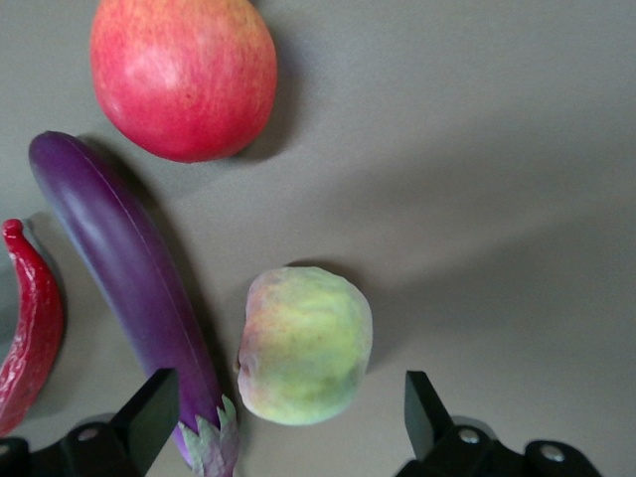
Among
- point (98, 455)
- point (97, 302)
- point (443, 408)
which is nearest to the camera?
point (98, 455)

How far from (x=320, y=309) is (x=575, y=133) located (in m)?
0.154

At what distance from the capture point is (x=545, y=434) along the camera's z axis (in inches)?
9.10

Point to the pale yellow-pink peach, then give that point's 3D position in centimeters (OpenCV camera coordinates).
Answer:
[302,345], at (-0.8, 4.6, 16.8)

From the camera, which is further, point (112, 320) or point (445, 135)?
point (112, 320)

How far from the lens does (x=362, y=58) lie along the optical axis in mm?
194

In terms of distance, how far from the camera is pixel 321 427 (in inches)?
9.85

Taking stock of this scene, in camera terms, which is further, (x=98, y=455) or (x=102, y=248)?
(x=102, y=248)

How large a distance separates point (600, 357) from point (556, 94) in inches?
5.78

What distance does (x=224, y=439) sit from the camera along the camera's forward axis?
227 millimetres

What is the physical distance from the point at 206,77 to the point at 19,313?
0.201 m

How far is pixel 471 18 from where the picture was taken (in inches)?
7.22

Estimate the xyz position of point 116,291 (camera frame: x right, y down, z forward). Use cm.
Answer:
(-10.7, 2.7, 20.0)

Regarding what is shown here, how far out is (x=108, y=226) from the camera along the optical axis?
0.638ft

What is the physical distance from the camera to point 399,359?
23.1cm

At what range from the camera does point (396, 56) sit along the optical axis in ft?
0.629

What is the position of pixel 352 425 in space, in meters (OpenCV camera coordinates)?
(0.020, 0.120, 0.247)

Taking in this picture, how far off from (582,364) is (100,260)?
0.889ft
